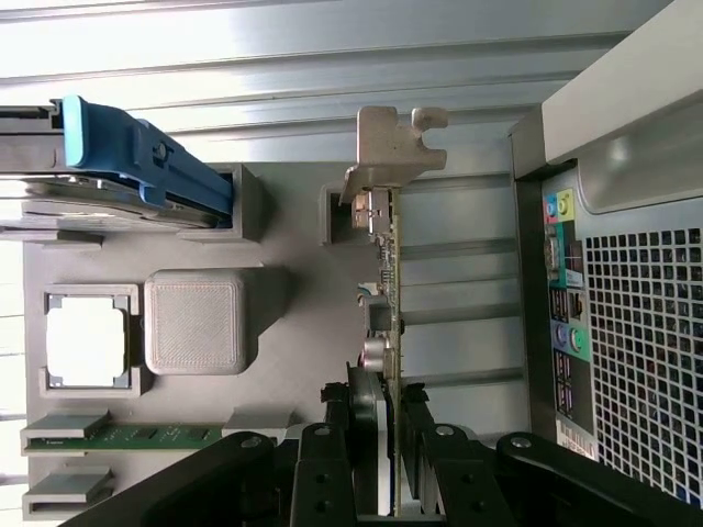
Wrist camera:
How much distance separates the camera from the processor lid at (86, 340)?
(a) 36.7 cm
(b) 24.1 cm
b
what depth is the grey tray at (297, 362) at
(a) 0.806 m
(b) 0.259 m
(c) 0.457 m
b
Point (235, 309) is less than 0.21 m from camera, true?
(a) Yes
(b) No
a
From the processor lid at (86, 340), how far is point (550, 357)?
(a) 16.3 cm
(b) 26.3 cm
b
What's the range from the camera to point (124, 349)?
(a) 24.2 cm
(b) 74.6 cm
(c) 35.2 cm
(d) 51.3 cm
a
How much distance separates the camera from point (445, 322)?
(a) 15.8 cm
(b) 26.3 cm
b
